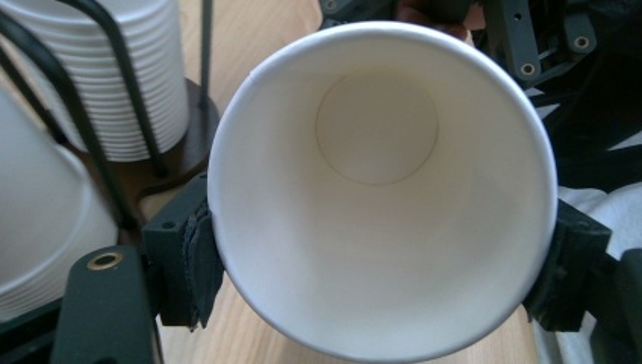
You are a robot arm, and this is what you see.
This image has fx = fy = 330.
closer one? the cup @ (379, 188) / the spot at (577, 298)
Looks like the spot at (577, 298).
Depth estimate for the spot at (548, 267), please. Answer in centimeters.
I'd say 7.1 cm.
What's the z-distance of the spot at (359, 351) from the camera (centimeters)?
Estimated at 7.9 cm.
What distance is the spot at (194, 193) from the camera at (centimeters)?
About 7.9 cm.
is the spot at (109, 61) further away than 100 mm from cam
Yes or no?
yes
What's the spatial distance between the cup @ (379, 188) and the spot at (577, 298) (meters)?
It comes to 0.068 m.
